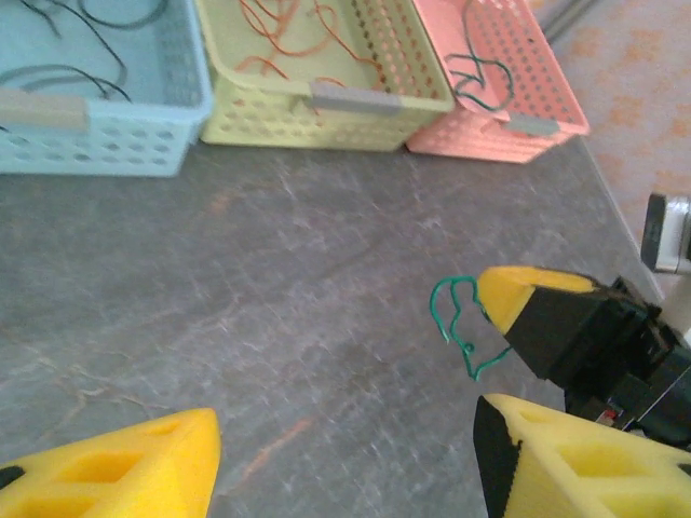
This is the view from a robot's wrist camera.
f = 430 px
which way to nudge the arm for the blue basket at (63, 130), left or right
From what I can see, left.
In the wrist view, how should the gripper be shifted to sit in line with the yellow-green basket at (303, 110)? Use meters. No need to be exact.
About 0.03 m left and 0.04 m up.
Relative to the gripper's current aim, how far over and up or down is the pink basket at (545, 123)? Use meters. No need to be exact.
Move 0.20 m right and 0.01 m up.
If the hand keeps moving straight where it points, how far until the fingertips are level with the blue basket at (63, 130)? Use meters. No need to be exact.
I'd say 0.16 m.
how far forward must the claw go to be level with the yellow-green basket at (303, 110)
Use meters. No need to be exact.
It's 0.26 m.
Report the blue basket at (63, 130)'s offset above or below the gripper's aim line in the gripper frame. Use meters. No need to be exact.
You'd move 0.04 m up.
